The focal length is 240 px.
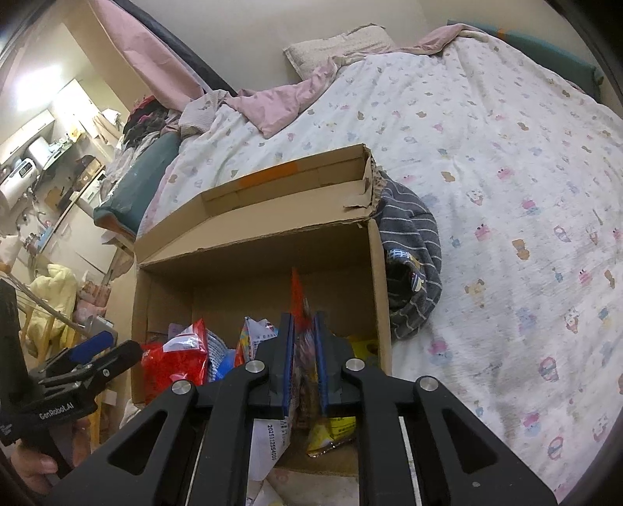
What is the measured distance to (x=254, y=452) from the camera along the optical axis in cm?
11.8

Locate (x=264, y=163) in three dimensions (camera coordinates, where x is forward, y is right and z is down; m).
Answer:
(0.514, -0.085, -0.218)

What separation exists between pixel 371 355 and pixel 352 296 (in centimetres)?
7.1

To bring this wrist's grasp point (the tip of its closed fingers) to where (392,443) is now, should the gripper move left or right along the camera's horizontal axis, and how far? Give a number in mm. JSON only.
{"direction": "right", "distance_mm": 21}

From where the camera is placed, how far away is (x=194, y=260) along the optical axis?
0.23 m

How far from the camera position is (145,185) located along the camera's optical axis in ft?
1.72

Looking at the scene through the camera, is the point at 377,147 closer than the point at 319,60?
Yes

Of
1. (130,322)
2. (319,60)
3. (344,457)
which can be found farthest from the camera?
(130,322)

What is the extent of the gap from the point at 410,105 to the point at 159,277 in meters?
0.59

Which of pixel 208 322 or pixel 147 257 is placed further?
pixel 208 322

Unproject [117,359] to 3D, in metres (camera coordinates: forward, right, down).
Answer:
(0.121, -0.130, 0.071)

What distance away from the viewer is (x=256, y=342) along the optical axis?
5.51 inches

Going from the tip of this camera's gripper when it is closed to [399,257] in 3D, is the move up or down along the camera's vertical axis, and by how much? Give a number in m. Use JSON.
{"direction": "up", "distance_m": 0.038}

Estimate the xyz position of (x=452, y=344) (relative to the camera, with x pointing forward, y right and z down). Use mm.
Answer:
(193, 149, 84)

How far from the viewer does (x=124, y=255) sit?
79.50 inches

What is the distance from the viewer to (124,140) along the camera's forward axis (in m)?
0.69

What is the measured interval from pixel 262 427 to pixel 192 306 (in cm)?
25.1

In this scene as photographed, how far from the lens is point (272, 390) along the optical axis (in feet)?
0.23

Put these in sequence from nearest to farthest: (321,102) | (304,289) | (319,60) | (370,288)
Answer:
(370,288), (304,289), (321,102), (319,60)

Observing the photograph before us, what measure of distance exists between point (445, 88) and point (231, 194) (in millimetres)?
608

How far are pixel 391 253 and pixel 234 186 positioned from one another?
0.887 ft

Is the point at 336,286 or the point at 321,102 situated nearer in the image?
the point at 336,286

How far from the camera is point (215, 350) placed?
0.748ft

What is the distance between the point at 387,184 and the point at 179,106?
891mm

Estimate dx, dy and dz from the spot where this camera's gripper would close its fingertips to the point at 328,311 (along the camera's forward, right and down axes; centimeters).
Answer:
(12.2, 2.7, 1.9)

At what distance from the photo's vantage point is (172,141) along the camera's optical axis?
66.6 cm

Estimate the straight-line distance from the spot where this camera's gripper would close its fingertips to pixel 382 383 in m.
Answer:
0.07
